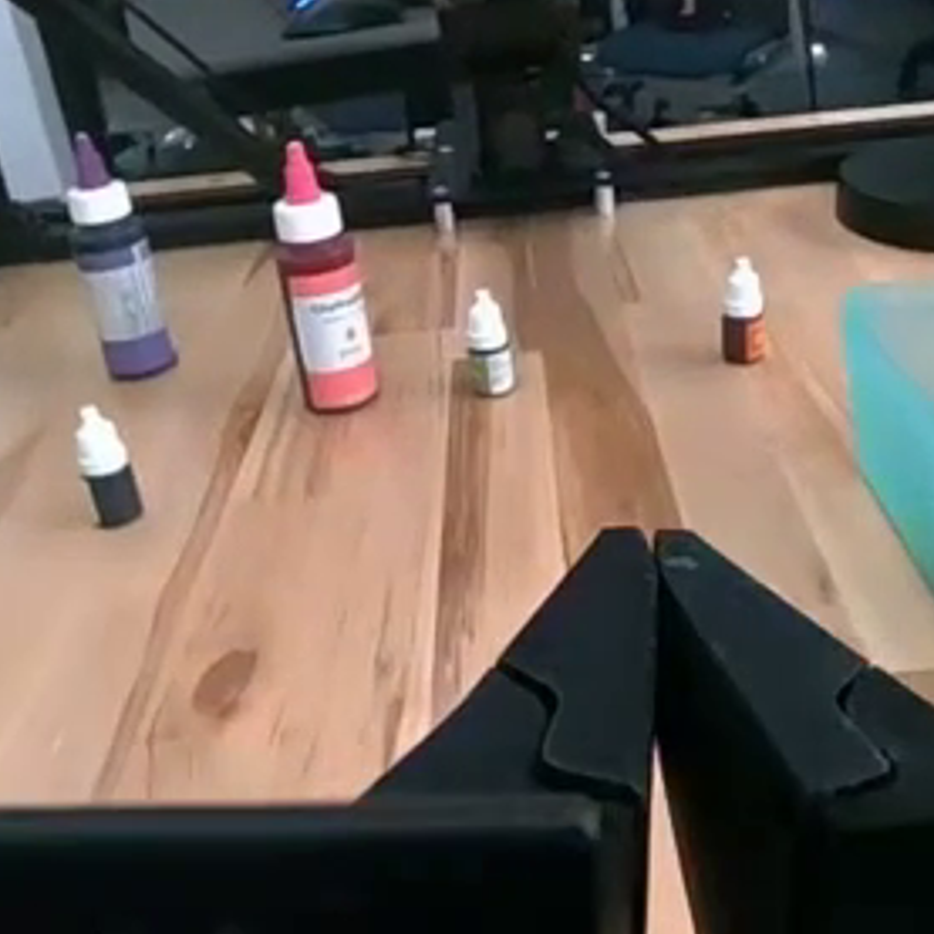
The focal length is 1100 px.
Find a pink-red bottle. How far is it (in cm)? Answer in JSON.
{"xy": [328, 281], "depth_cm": 48.0}
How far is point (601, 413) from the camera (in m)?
0.481
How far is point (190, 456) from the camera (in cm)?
48.1
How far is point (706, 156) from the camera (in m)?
0.767
